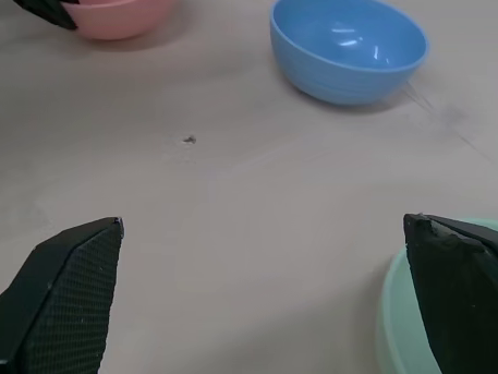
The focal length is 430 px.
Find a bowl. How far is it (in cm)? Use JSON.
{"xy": [345, 47], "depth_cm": 39.5}
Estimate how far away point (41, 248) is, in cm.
7.7
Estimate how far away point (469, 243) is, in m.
0.075
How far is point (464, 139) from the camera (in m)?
0.353
